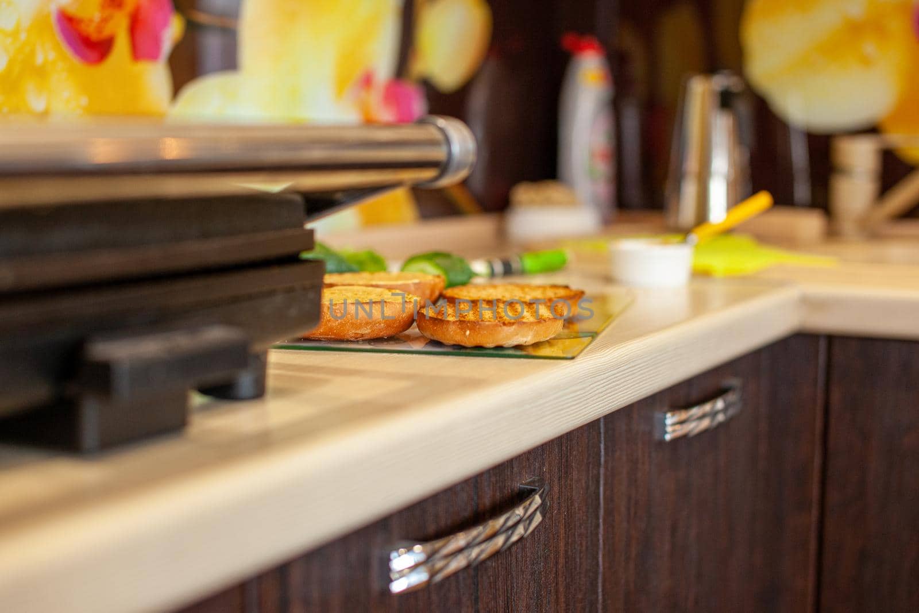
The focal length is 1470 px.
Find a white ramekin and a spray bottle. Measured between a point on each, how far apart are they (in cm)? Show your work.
White ramekin: at (650, 262), depth ~ 132.8 cm
Spray bottle: at (588, 127), depth ~ 194.1 cm
Difference in the image plane ~ 19.7 cm
Depth difference = 194.1 - 132.8 = 61.3 cm
Straight-line distance = sqrt(difference in the image plane**2 + depth difference**2) = sqrt(19.7**2 + 61.3**2) = 64.4 cm
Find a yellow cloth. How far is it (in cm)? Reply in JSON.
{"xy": [746, 257], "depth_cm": 150.3}
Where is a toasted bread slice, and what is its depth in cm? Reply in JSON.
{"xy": [489, 323], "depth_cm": 101.4}
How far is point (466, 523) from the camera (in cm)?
94.6
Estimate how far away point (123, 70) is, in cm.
133.0
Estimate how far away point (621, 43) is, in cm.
206.1
